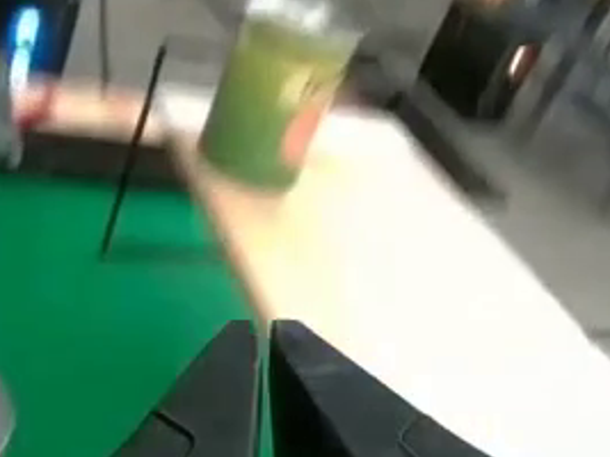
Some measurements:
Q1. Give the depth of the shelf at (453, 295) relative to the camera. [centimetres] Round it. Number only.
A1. 43

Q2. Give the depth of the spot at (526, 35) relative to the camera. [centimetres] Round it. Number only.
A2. 350

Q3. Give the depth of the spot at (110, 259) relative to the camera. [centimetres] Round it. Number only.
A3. 57

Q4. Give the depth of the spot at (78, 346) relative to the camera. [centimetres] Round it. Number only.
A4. 48

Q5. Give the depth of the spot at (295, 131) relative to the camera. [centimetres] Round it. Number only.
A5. 42

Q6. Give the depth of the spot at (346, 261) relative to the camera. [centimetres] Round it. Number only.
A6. 42

